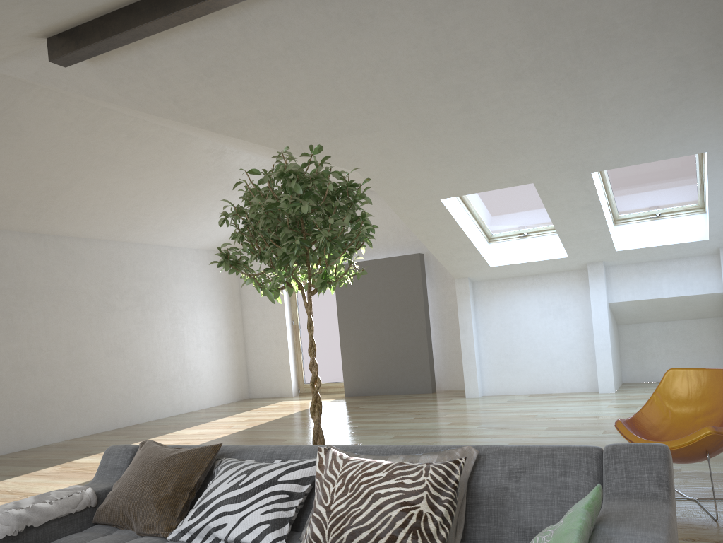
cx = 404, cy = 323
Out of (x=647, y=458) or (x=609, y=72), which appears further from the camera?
(x=609, y=72)

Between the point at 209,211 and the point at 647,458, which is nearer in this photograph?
the point at 647,458

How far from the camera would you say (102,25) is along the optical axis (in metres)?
4.72

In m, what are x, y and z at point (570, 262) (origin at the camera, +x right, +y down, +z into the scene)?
(2.18, -0.80, 8.26)

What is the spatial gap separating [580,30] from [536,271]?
168 inches

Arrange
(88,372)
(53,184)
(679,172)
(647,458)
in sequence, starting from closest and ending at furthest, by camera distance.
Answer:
1. (647,458)
2. (679,172)
3. (53,184)
4. (88,372)

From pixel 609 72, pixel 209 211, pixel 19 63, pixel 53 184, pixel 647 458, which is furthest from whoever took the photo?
pixel 209 211

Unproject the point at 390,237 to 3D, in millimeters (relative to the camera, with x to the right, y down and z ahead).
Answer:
(-237, -1449, 10531)

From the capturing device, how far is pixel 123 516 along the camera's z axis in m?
2.56

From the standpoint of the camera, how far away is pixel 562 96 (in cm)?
528

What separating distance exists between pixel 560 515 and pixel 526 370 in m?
6.88

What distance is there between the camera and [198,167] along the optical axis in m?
8.47

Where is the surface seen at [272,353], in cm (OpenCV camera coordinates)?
(-245, 55, 1163)

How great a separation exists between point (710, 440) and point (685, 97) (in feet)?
10.7

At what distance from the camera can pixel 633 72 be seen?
497cm

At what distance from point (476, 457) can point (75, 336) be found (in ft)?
26.5

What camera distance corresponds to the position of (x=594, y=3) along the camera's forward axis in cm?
438

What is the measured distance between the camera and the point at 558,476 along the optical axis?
6.81 feet

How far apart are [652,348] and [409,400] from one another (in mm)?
3547

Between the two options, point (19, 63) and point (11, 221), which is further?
point (11, 221)

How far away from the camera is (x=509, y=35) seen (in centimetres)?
470

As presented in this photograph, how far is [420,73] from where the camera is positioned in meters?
5.14

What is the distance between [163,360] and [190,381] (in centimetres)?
67
